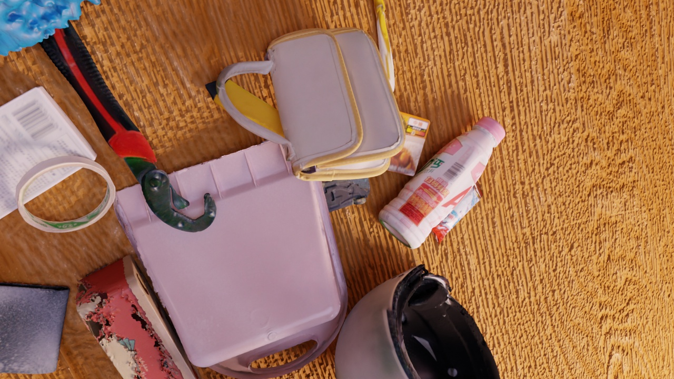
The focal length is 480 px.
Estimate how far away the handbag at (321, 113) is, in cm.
50.1
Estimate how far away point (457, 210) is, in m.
0.660
